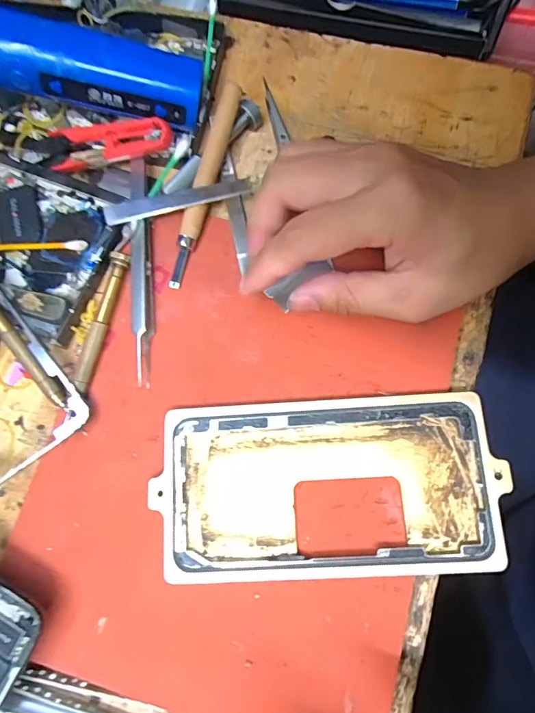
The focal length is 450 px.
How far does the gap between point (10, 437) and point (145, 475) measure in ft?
0.272

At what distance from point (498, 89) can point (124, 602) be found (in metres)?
0.373

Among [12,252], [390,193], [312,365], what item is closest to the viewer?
[390,193]

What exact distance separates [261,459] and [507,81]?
0.284m

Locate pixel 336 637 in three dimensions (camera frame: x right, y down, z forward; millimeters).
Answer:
(33, 135, 215)

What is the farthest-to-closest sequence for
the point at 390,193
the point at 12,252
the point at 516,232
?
1. the point at 12,252
2. the point at 516,232
3. the point at 390,193

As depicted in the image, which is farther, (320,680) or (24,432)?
(24,432)

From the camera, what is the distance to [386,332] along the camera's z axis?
249 millimetres

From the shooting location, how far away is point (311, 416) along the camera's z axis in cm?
23.4

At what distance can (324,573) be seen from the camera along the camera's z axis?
214 millimetres

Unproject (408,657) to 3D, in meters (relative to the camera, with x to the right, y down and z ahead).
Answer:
(0.068, 0.145, 0.216)

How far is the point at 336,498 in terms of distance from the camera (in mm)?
231

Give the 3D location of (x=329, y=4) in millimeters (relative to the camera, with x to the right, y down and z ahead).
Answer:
(41, -236, 300)

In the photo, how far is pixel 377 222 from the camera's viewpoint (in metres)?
0.194

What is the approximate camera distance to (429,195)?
19.1cm

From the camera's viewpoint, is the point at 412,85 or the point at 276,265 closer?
the point at 276,265

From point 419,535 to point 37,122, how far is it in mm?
341

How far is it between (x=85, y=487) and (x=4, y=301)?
11.3cm

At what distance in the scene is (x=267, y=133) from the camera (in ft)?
0.950

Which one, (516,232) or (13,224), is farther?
(13,224)

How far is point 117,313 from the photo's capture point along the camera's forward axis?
0.850ft

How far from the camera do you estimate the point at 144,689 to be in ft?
0.706

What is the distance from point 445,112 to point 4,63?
25.8 centimetres
